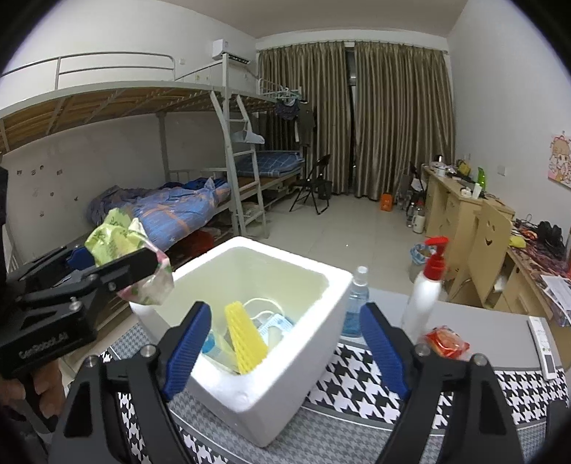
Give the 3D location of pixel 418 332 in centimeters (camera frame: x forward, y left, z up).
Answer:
(24.2, -18.1, -13.3)

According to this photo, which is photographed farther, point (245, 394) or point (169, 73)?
point (169, 73)

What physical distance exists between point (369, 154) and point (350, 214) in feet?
3.809

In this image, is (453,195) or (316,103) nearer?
(453,195)

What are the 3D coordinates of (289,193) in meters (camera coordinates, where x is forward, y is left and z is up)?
(3.612, -0.059, 0.623)

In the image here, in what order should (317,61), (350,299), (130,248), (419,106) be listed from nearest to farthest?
(130,248)
(350,299)
(419,106)
(317,61)

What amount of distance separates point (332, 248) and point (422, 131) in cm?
250.3

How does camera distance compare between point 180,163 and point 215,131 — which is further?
point 215,131

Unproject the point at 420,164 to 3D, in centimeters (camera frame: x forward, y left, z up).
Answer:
(298.1, -212.2, 108.7)

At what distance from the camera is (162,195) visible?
58.11 inches

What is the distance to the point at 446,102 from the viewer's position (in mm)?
2357

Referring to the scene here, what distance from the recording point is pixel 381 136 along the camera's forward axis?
120.31 inches

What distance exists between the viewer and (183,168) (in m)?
2.533

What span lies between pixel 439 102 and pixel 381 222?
2.245 m

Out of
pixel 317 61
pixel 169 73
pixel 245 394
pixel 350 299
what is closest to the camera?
pixel 245 394

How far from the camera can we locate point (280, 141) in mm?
3797

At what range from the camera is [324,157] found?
2693 mm

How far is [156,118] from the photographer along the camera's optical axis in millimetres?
1993

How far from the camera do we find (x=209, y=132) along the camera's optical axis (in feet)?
9.245

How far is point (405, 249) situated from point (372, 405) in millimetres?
2131

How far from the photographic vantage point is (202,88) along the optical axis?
1399 millimetres

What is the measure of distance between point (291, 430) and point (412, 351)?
232mm

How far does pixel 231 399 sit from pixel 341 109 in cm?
381.1
